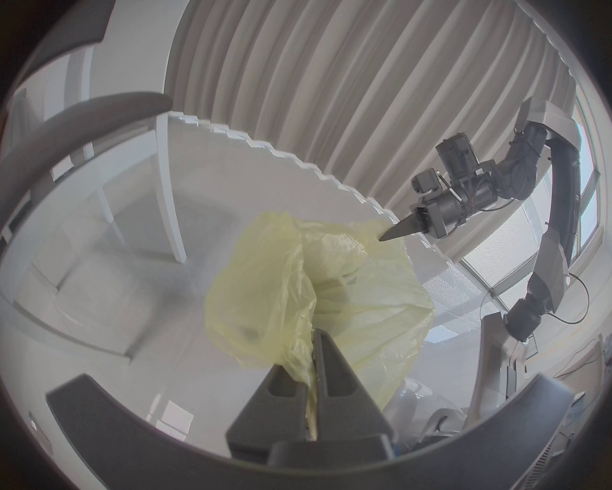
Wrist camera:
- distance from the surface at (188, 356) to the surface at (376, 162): 1395 mm
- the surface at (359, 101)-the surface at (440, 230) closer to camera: the surface at (440, 230)
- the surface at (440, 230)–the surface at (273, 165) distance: 1125 mm
